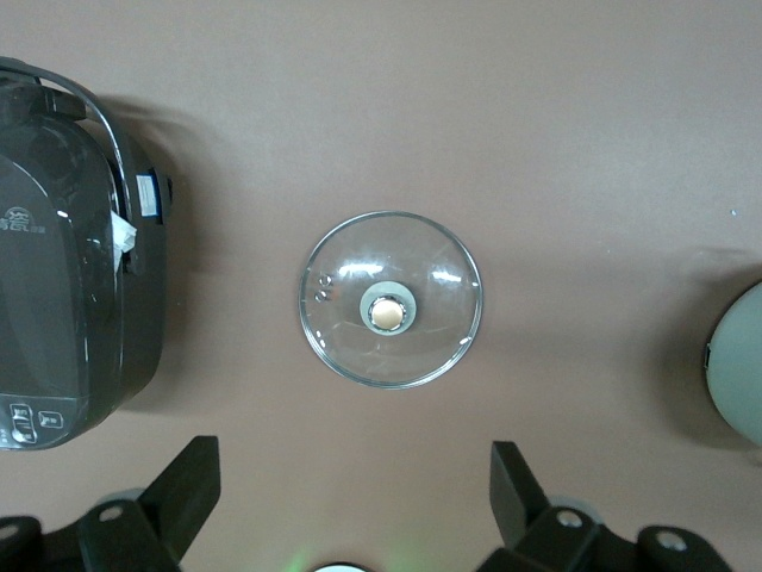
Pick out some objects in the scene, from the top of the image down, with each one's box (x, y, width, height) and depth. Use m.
1. black kitchen appliance: [0, 57, 170, 393], 0.430 m
2. glass pot lid: [299, 211, 184, 177], 0.567 m

